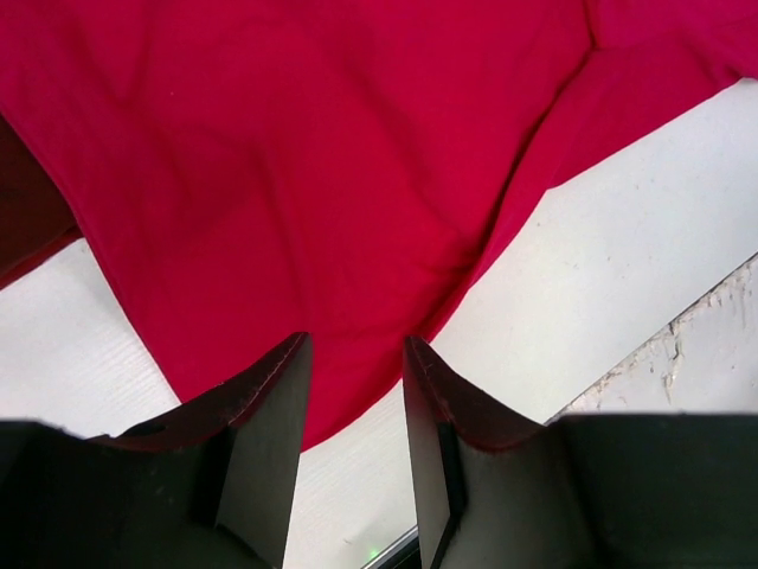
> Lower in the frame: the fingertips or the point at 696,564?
the point at 696,564
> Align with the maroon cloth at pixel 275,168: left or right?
left
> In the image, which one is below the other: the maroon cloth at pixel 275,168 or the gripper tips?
the gripper tips
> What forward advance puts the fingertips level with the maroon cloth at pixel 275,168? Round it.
about 5 in
